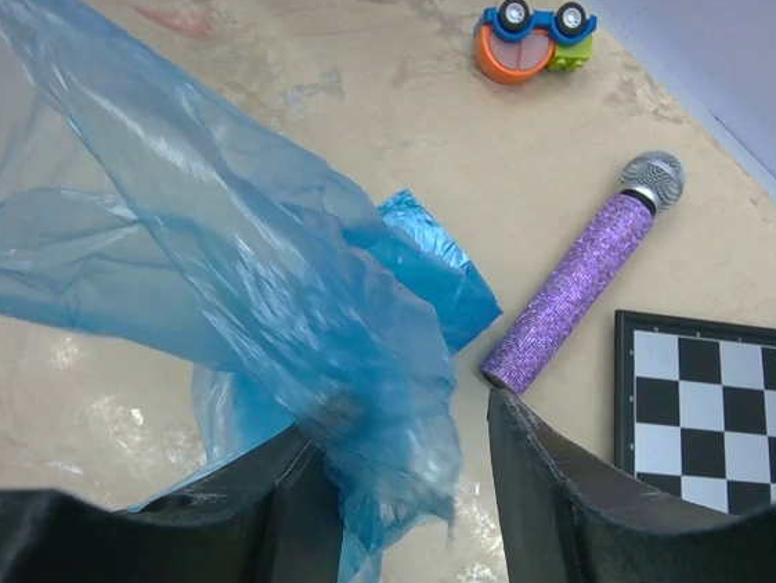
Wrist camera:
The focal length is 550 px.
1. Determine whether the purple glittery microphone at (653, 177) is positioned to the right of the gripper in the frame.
yes
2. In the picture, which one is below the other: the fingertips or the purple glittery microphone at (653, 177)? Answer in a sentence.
The fingertips appear below the purple glittery microphone at (653, 177) in the picture.
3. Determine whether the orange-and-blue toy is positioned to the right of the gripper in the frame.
yes
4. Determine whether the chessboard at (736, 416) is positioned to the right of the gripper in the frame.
yes
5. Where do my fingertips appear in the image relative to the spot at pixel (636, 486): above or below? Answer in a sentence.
The fingertips appear above the spot at pixel (636, 486) in the image.
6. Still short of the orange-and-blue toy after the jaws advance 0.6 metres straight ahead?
no
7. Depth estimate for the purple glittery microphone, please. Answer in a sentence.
In this image, the depth of the purple glittery microphone is roughly 0.426 metres.
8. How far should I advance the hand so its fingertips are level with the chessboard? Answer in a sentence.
Moving straight along its axis, the tool tip reaches the level of the chessboard after 0.136 metres.
